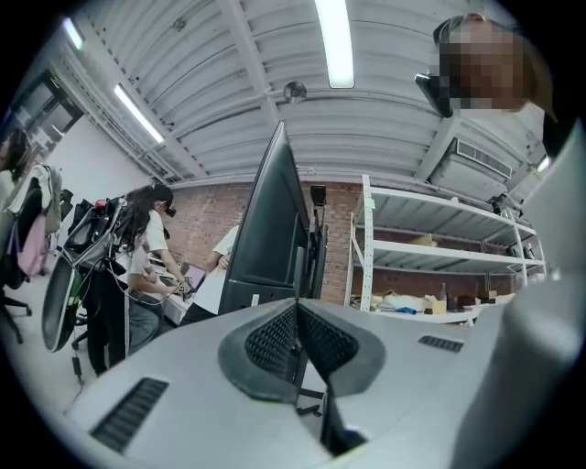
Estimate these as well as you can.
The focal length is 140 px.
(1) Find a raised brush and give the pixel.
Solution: The camera can't see the raised brush from here.
